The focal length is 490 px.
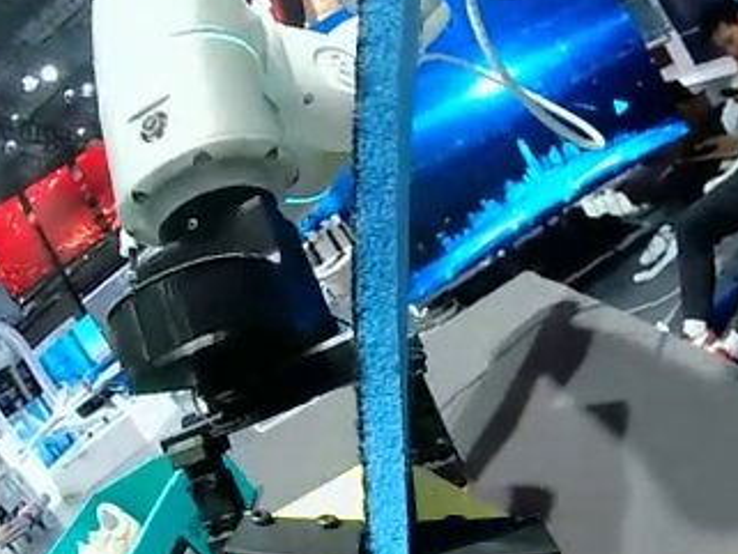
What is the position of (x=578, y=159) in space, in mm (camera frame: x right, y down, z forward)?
(1084, -625, 2335)

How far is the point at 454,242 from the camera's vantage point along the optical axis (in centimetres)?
250.6

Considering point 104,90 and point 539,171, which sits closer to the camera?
point 104,90

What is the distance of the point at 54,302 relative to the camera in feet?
19.07

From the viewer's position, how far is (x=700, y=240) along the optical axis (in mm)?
1376

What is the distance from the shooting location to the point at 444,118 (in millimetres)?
2349

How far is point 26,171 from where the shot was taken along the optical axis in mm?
5721

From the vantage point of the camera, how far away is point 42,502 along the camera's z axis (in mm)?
4033

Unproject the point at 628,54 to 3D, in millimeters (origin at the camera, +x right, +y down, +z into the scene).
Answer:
(1382, -1238, 2178)

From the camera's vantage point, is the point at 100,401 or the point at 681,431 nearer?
the point at 681,431

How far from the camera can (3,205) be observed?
5534 millimetres

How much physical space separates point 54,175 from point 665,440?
24.458 ft

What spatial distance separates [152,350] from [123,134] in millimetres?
117

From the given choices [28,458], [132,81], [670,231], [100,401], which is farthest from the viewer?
[100,401]

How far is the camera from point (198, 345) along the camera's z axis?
0.14 m

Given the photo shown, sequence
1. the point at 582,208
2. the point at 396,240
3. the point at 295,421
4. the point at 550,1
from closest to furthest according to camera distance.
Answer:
the point at 396,240, the point at 295,421, the point at 550,1, the point at 582,208

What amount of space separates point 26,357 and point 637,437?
6.41m

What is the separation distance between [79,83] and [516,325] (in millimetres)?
6590

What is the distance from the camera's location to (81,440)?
15.177ft

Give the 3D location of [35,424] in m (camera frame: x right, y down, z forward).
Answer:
(-3.904, 1.635, 4.482)

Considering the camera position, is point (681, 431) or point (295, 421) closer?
point (681, 431)

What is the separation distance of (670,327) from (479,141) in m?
1.30

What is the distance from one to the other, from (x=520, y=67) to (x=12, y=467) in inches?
232.69
